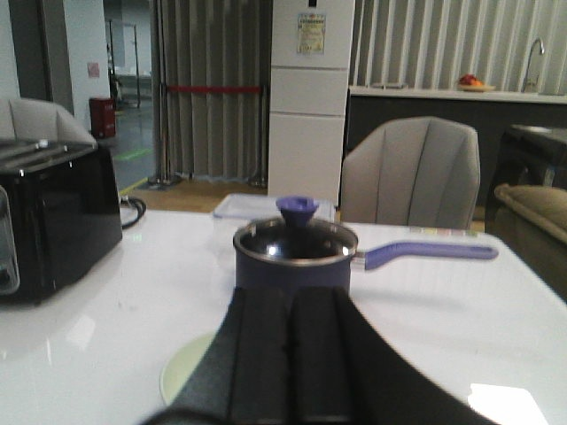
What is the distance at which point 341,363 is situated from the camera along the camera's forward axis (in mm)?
88

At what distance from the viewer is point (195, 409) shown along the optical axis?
2.81 inches

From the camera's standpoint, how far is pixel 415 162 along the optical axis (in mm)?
1635

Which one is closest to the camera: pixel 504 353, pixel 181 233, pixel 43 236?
pixel 504 353

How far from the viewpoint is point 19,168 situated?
55.2 cm

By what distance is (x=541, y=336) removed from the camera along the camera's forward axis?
0.55 meters

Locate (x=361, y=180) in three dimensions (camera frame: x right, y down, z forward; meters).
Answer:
(0.305, -0.083, 1.637)

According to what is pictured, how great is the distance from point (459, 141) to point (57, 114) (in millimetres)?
1512

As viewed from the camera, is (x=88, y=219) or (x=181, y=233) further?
(x=181, y=233)

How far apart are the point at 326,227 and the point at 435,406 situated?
550mm

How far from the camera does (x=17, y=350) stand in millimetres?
492

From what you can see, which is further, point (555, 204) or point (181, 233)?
point (555, 204)

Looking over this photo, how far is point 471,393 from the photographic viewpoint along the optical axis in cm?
44.9

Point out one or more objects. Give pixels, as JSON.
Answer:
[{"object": "green bowl", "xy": [183, 374]}]

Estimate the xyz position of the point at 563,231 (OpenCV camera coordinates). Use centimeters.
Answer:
(84.2, 8.7, 131.2)

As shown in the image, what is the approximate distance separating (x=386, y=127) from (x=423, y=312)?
46.00 inches

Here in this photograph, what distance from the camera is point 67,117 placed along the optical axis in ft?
5.67

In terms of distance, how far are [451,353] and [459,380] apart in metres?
0.05
